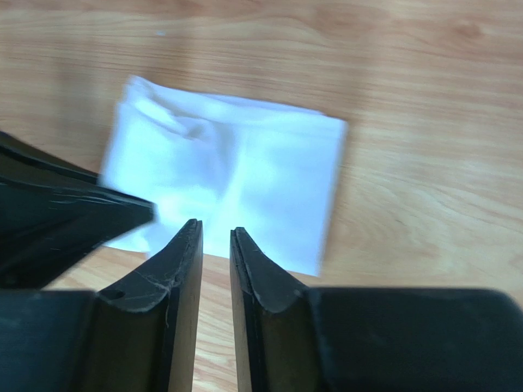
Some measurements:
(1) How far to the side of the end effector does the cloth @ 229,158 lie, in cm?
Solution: right by 0.7 cm
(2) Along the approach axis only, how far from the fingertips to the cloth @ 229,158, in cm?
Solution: approx. 4.3 cm
